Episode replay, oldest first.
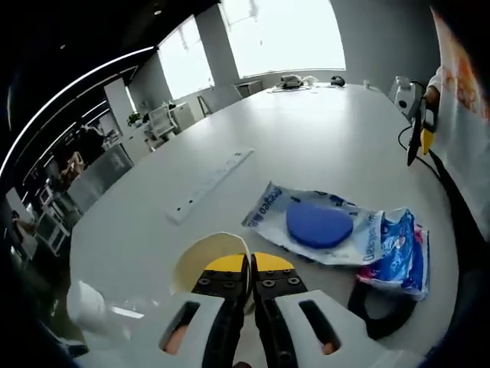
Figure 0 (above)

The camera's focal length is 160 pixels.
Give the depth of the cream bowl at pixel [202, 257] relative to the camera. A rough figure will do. 12 cm
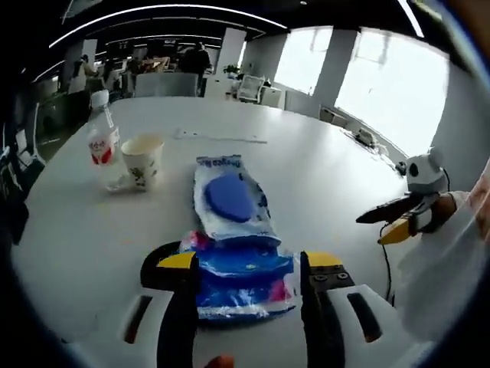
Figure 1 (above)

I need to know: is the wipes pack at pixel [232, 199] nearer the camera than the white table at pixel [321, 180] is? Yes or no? yes
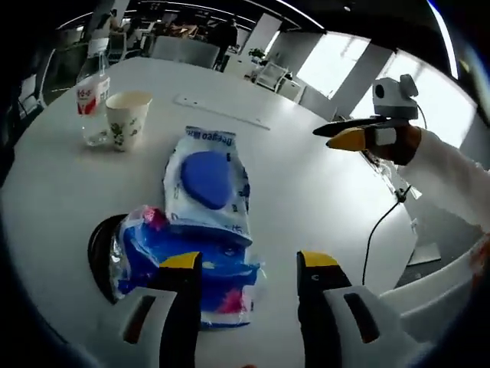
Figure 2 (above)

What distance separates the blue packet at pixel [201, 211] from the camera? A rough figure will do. 19 cm
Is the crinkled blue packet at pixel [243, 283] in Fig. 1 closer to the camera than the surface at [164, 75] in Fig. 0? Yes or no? yes
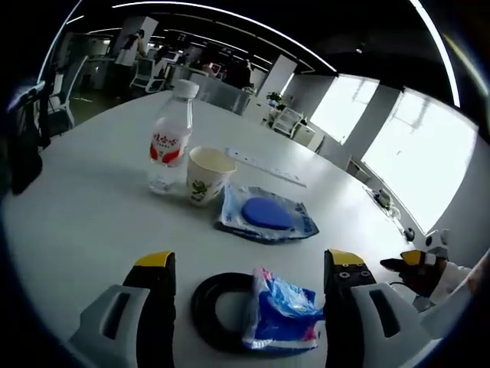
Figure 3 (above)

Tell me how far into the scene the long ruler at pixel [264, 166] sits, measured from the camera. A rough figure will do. 50 cm
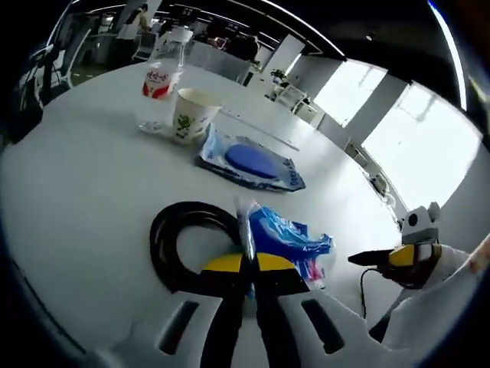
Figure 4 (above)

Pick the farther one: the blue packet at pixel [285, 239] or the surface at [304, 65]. the surface at [304, 65]
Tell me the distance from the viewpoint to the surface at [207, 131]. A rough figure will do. 28 cm
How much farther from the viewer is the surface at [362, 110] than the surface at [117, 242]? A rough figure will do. 224 cm
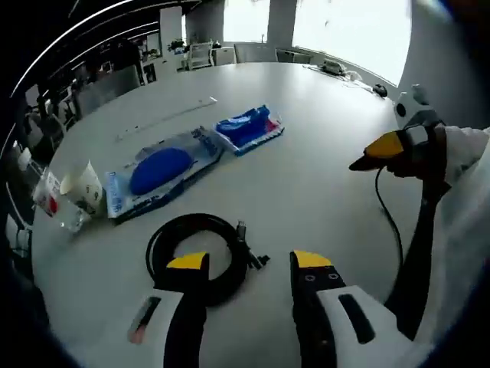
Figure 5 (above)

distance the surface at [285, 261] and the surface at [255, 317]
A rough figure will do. 7 cm
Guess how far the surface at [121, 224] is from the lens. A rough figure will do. 17 cm
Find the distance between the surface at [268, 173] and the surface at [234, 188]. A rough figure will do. 6 cm
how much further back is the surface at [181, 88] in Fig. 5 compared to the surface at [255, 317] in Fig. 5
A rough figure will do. 41 cm
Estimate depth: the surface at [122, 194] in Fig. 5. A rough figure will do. 19 cm
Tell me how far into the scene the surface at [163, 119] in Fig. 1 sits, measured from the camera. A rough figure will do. 49 cm
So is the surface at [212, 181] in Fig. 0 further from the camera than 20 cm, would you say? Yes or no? yes
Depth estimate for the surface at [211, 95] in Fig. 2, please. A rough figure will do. 47 cm
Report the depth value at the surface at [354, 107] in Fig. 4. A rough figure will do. 256 cm
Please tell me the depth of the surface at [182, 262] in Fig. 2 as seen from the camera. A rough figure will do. 9 cm
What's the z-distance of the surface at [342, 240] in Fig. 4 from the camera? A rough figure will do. 31 cm
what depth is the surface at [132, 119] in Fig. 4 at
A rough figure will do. 22 cm
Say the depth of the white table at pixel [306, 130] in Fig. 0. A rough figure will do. 50 cm
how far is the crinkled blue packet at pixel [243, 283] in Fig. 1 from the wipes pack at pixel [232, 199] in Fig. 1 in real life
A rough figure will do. 15 cm
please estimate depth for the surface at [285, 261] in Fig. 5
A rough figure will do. 16 cm
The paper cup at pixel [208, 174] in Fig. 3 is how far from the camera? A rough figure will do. 22 cm
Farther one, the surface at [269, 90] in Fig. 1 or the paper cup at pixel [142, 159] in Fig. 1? the surface at [269, 90] in Fig. 1
